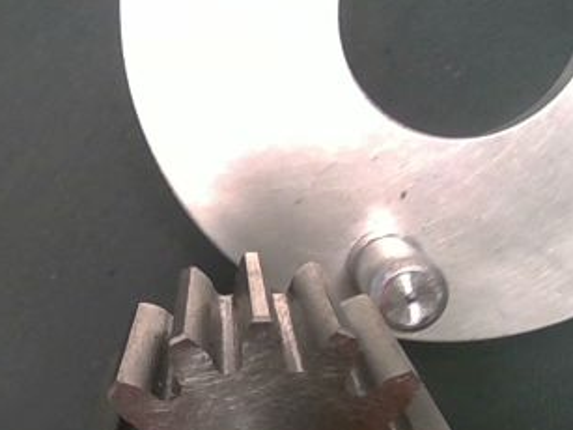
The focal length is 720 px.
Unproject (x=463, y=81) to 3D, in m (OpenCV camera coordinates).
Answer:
(0.036, -0.027, 0.159)

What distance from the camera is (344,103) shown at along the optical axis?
0.505 feet

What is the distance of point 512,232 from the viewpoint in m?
0.159

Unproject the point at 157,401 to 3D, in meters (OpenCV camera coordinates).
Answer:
(-0.013, 0.019, 0.072)

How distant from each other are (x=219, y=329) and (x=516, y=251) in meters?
0.096

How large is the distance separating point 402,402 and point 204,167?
0.090 meters

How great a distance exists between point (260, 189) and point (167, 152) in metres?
0.021

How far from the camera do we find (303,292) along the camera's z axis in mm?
88

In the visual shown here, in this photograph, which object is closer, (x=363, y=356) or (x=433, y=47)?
(x=363, y=356)

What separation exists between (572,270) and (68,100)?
0.114 m

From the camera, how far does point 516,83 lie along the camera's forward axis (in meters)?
0.159

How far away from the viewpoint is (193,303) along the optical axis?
0.083 m

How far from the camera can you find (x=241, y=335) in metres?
0.076

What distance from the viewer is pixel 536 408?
170 mm

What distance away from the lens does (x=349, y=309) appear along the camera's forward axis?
0.291ft

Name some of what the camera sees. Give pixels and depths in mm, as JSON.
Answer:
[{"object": "carrier pin", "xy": [396, 279], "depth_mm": 142}]

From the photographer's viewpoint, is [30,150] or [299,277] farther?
[30,150]
